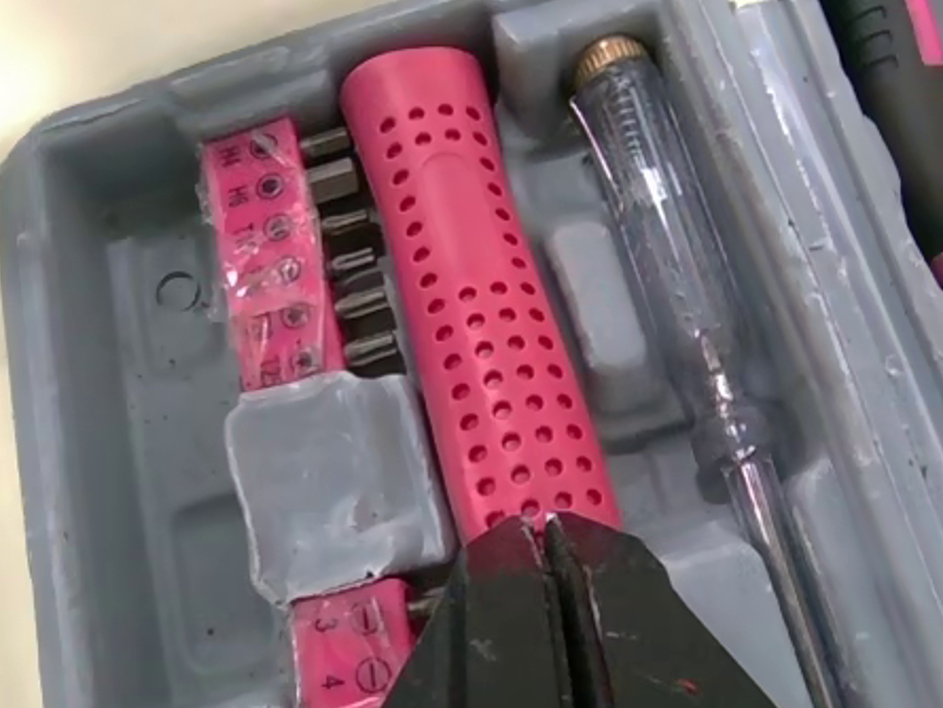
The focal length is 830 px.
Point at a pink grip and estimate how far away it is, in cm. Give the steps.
Location: (505, 410)
Endpoints: (406, 318), (538, 278)
Apparent span = sqrt((538 - 406)^2 + (318 - 278)^2) = 138 px
True span: about 2.0 cm
Distance = focal length * true span / apparent span = 830 * 2.0 / 138 = 12.0 cm
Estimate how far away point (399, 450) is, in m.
0.119
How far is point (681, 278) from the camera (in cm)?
12.1
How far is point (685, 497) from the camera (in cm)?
11.8
